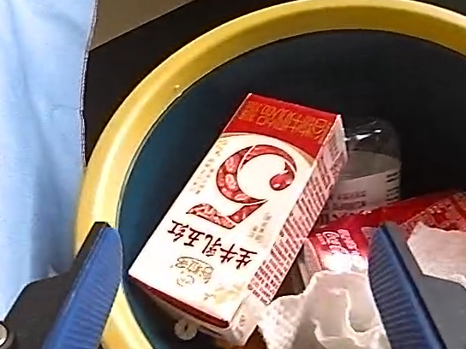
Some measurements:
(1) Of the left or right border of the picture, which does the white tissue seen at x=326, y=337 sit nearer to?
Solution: right
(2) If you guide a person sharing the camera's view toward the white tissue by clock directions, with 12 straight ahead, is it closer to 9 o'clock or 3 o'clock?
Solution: 3 o'clock
